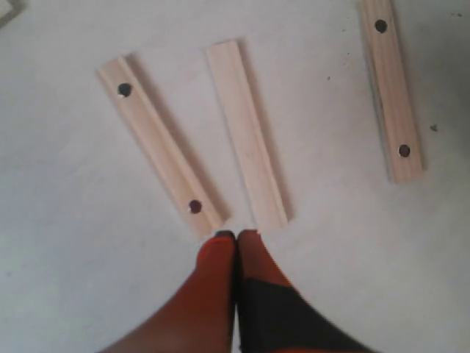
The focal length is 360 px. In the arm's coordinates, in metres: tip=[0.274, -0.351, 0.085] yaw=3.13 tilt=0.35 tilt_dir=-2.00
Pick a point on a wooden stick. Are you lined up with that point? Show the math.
Wooden stick: at (118, 79)
Where the gripper would land: (214, 210)
Offset right in the image ≈ -0.053 m
Offset up in the image ≈ 0.073 m
Image right, in the arm's axes = (cos(yaw), sin(yaw)) = (cos(3.13), sin(3.13)) = (-1.000, 0.012)
Image up, in the arm's axes = (-sin(yaw), cos(yaw)) = (-0.012, -1.000)
Move = offset right * image right + offset up * image up = -0.053 * (-1.000, 0.012) + 0.073 * (-0.012, -1.000) = (0.052, -0.074) m
Goal = tip + move = (0.274, -0.351) + (0.052, -0.074) = (0.326, -0.425) m
Distance to move = sqrt(0.052^2 + (-0.074)^2) = 0.090 m
Lined up (within 0.02 m)? 0.090 >= 0.02, so no
